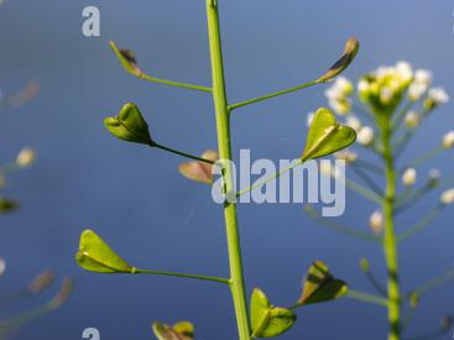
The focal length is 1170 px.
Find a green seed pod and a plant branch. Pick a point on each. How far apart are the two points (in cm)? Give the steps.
Green seed pod: pixel (129, 125), depth ≈ 14.4 cm
Plant branch: pixel (182, 275), depth ≈ 14.4 cm
Difference across the image ≈ 2.0 cm
Depth difference = 14.4 - 14.4 = 0.0 cm
Total distance = sqrt(difference across the image^2 + depth difference^2) = sqrt(2.0^2 + 0.0^2) = 2.0 cm
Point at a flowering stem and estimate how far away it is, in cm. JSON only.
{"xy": [391, 249], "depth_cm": 23.0}
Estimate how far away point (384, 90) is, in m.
0.253
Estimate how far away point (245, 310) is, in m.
0.143
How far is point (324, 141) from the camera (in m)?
0.147
